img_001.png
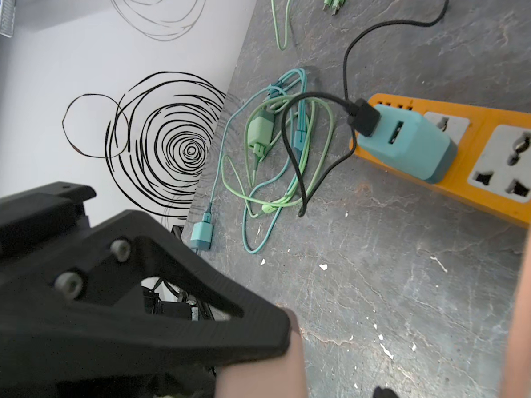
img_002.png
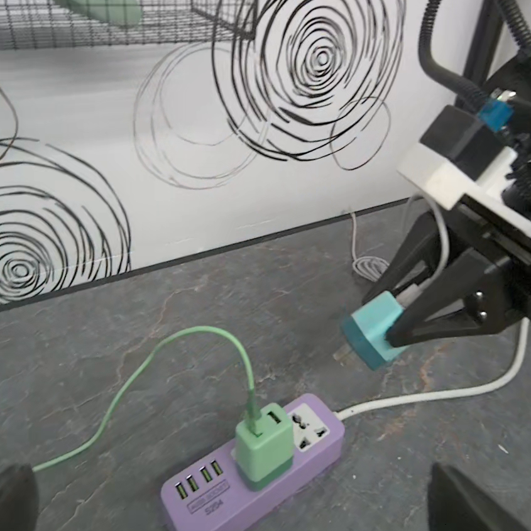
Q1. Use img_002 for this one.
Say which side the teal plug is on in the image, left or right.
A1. right

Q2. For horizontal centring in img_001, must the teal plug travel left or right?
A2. left

